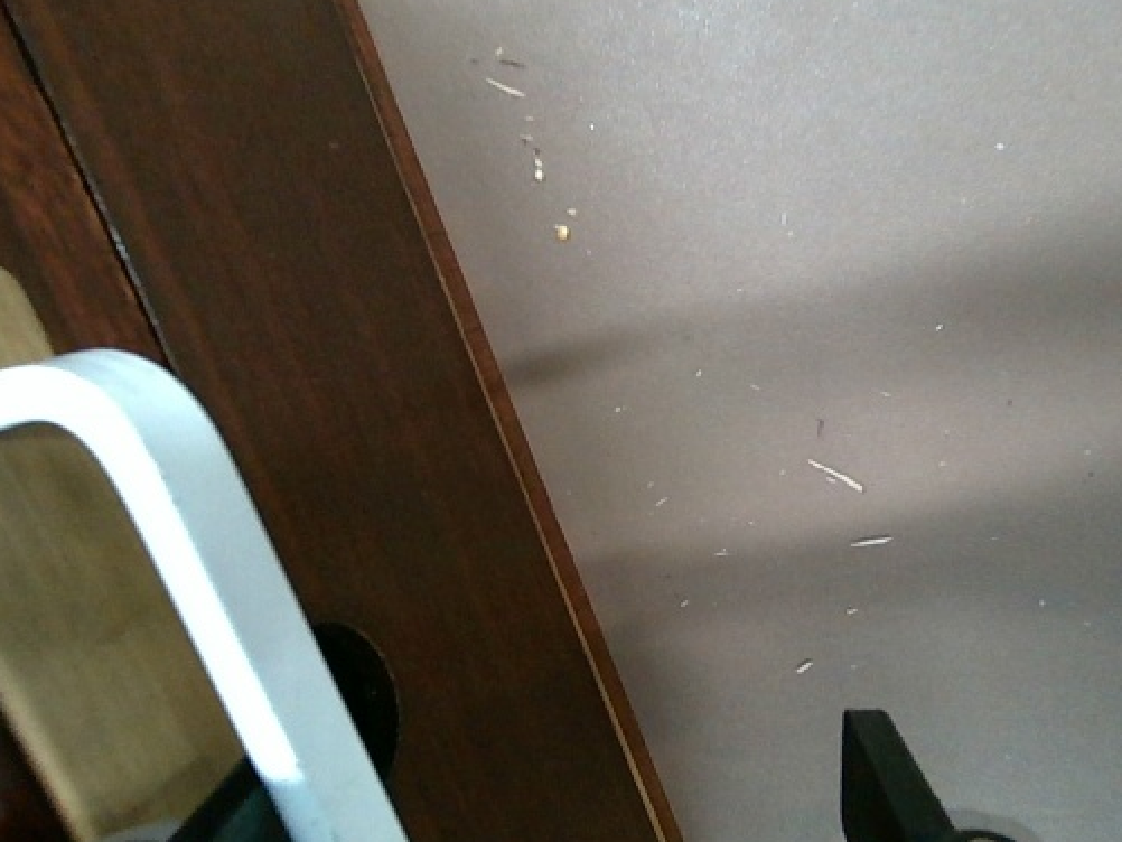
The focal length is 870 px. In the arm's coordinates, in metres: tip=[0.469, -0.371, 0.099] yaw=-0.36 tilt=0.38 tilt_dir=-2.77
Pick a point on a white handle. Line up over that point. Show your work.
White handle: at (211, 607)
Going straight down, the gripper lands at: (710, 506)
Gap right in the image ≈ -0.037 m
Gap up in the image ≈ 0.049 m (measured in the arm's xy plane; from this camera angle, the point appears below the landing spot)
Image right, in the arm's axes = (cos(yaw), sin(yaw)) = (cos(-0.36), sin(-0.36)) = (0.936, -0.352)
Image up, in the arm's axes = (-sin(yaw), cos(yaw)) = (0.352, 0.936)
Move = gap right × image right + gap up × image up = -0.037 × (0.936, -0.352) + 0.049 × (0.352, 0.936) = (-0.017, 0.059) m
Target = tip + move = (0.469, -0.371) + (-0.017, 0.059) = (0.452, -0.312) m
Length of the move = √((-0.017)² + 0.059²) = 0.061 m
Lined up already (within 0.02 m)? 0.061 ≥ 0.02, so no
